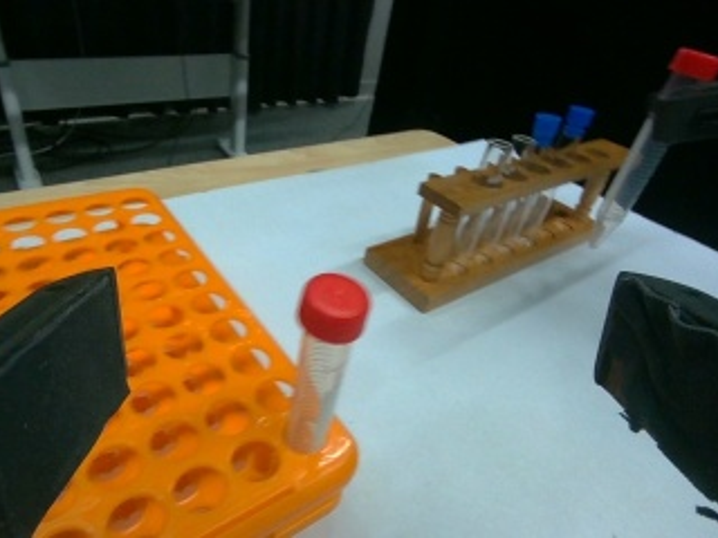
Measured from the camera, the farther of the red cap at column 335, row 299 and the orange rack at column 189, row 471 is the orange rack.
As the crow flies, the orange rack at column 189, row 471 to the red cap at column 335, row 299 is 89 millimeters.
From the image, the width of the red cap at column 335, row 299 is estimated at 18 millimeters.
